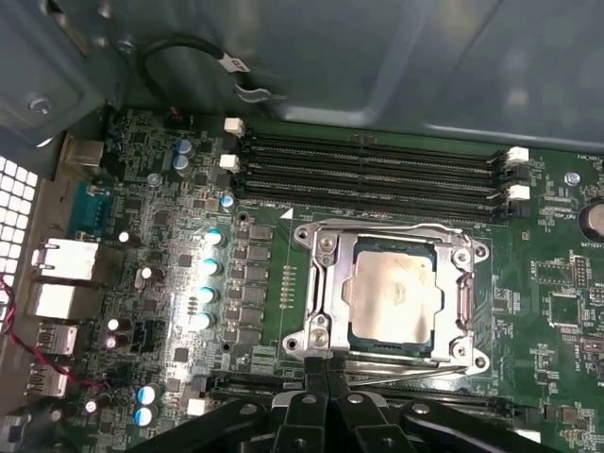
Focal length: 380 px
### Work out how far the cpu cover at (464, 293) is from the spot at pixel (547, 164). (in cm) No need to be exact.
9 centimeters

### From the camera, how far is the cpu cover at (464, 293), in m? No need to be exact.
0.19 meters

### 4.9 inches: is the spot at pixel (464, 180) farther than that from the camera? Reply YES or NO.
YES

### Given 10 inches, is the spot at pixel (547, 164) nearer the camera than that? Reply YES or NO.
YES

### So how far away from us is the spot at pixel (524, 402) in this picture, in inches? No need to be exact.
7 inches

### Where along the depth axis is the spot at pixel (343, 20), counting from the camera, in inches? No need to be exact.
5 inches

